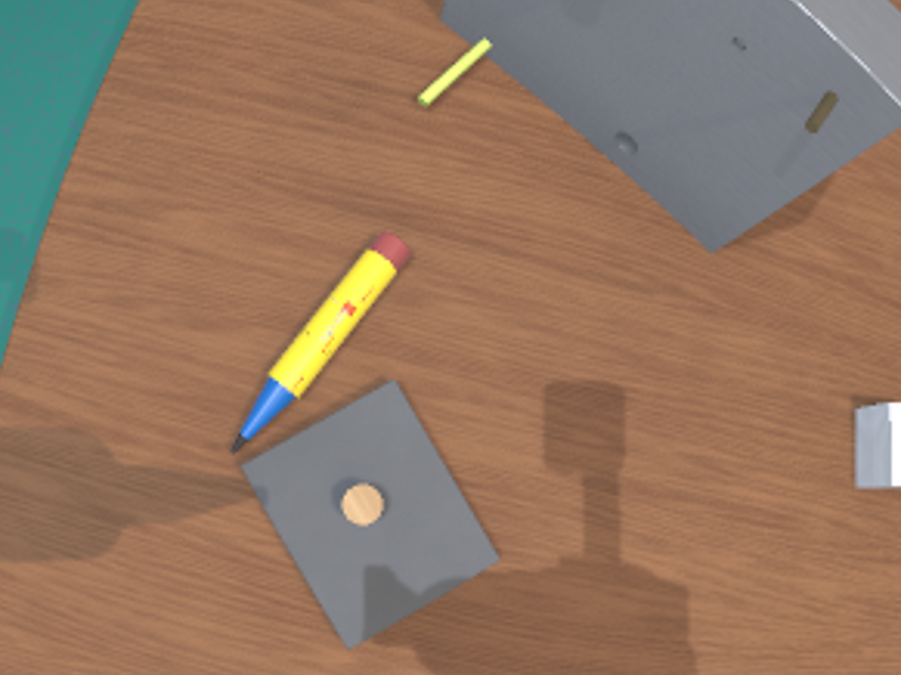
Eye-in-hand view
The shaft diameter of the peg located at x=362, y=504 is 1.7cm.
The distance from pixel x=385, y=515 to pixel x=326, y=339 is 8.0cm.
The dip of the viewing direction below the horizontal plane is 76°.
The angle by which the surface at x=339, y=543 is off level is 0°.
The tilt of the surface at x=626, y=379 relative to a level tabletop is 0°.
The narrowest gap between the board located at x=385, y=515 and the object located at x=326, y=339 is 0.6cm.
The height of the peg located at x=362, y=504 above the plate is 1.4cm.
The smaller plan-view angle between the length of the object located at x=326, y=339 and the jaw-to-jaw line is 53°.
